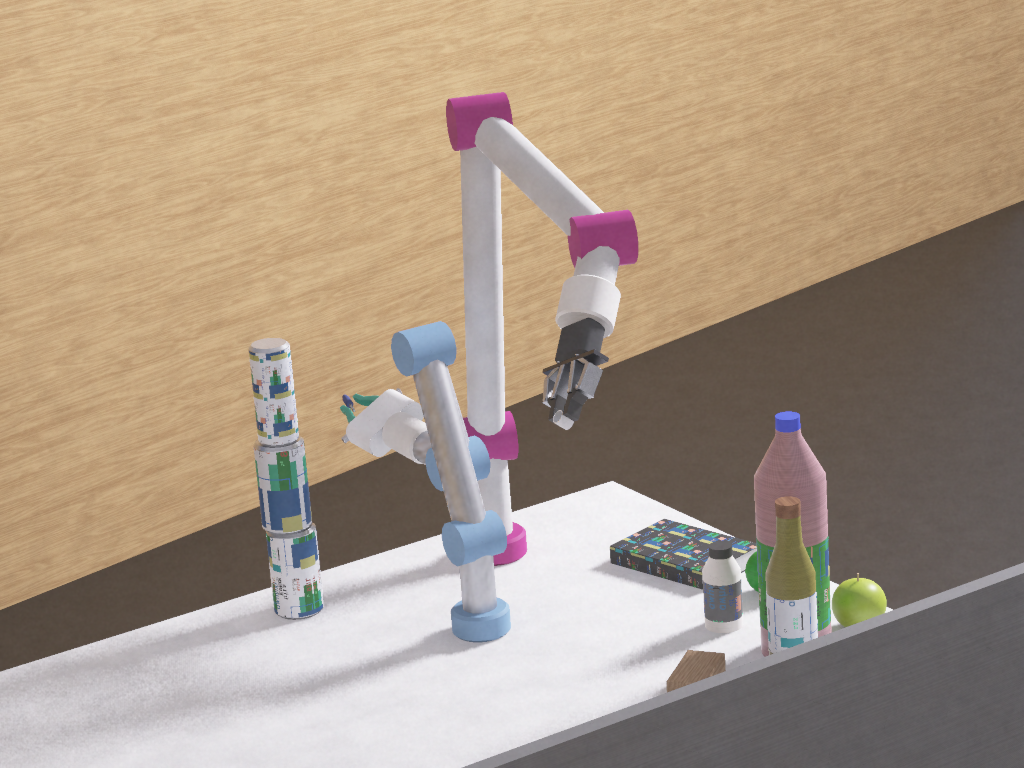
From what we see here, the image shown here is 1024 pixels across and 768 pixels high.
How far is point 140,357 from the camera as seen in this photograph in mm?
6061

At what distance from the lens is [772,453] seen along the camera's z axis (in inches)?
127.38

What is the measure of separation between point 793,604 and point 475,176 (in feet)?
2.236

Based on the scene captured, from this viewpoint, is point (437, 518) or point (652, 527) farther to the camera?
point (437, 518)

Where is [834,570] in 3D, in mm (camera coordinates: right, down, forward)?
(700, 405, 5796)

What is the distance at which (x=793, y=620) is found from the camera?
3205 millimetres

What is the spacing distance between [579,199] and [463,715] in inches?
25.31

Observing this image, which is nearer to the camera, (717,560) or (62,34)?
(717,560)

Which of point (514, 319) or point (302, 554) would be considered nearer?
point (302, 554)

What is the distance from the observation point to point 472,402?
3.585 metres

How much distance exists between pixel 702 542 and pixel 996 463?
285.3 cm

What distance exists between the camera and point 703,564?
3544 mm

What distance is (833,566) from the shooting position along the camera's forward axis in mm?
5817

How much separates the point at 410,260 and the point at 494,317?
10.201 ft

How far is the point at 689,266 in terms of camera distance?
735.9 centimetres

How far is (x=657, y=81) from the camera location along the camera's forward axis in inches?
280.52

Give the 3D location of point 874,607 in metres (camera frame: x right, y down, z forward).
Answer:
(0.454, 0.280, 3.343)
